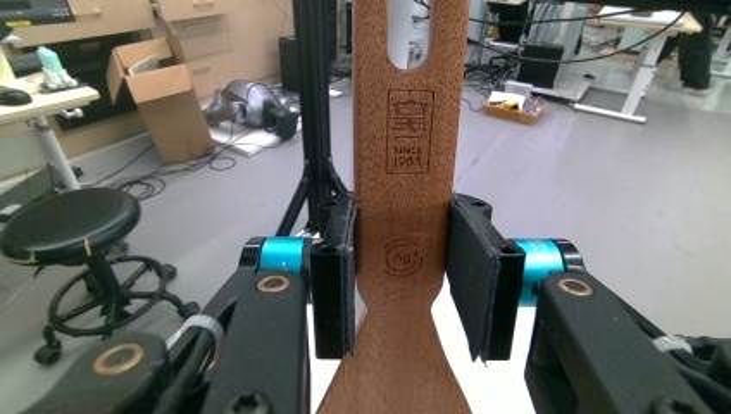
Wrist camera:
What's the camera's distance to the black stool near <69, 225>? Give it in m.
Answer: 0.96 m
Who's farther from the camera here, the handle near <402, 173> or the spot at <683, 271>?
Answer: The spot at <683, 271>
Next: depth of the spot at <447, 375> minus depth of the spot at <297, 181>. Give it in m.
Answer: -1.91 m
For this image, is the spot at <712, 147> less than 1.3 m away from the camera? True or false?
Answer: False
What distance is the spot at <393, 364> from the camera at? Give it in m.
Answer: 0.10 m
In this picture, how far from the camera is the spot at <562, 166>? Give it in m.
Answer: 2.20 m
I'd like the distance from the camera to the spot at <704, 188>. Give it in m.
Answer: 2.02 m
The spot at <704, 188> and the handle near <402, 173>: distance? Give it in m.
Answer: 2.66 m
